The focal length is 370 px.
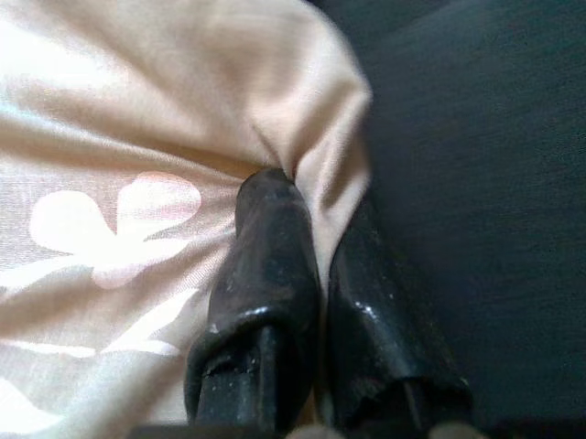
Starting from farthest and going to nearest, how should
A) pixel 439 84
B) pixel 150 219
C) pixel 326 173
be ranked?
pixel 439 84 → pixel 150 219 → pixel 326 173

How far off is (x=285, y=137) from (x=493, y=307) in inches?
5.67

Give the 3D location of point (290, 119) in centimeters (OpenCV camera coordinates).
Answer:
(0.0, -2.1, 7.8)

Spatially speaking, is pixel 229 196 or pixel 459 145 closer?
pixel 229 196

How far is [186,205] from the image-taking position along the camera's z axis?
92mm

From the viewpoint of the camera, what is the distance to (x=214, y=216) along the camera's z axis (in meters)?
0.092

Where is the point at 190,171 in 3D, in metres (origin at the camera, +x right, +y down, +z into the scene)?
(-0.025, -0.011, 0.092)

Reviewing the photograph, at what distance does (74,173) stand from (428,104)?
0.157 meters

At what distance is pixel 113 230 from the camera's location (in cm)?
9.3

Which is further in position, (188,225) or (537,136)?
(537,136)

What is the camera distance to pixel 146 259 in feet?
0.295

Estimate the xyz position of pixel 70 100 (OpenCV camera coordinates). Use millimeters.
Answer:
(-53, -28, 89)

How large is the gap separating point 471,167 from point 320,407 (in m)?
0.145

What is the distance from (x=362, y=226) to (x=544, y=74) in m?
0.129

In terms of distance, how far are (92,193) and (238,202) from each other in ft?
0.137

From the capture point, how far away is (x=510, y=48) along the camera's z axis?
0.149 m

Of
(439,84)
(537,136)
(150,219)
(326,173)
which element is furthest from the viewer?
(439,84)

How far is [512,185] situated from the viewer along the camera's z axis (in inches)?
6.21

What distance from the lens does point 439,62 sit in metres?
0.172

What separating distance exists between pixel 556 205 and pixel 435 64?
83 millimetres

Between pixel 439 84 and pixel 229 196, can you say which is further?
pixel 439 84

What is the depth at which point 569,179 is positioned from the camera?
0.140 m

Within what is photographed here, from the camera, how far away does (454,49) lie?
166 millimetres
